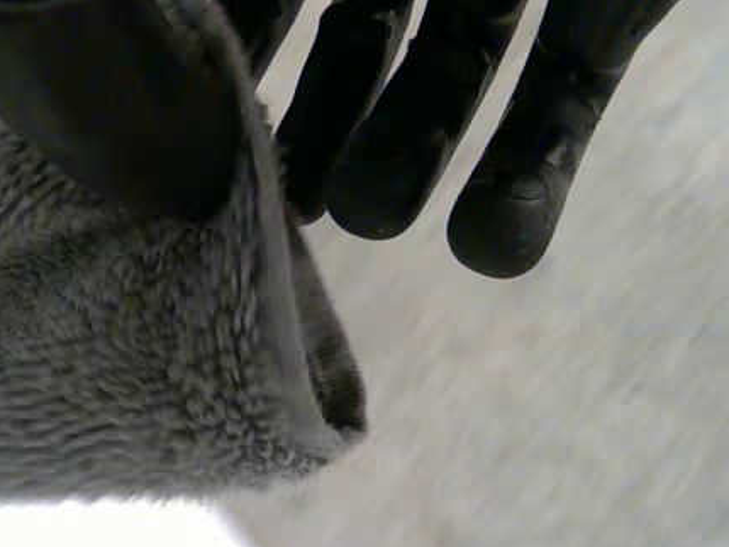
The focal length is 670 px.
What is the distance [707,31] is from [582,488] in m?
0.429

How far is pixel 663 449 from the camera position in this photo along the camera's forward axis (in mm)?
602

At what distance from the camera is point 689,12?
2.128ft

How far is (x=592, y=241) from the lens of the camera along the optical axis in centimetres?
63.7

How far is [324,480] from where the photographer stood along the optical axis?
651mm

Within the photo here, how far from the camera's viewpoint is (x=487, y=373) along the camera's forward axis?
63.8cm

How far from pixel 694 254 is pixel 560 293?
116mm

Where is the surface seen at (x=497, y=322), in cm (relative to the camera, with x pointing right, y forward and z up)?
(12.2, 64.3, -4.6)

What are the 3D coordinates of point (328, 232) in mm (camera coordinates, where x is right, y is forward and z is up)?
(-39, 686, 41)

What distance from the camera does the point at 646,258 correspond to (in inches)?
24.65

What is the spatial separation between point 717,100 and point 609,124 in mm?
91

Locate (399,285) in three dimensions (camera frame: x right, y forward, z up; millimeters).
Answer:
(32, 665, -12)

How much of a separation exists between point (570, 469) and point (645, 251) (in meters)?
0.206

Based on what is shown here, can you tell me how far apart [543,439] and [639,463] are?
80mm

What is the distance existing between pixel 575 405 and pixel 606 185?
0.203m

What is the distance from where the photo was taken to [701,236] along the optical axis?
620 millimetres

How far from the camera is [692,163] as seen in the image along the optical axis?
0.630 meters

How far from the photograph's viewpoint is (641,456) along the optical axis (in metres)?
0.605
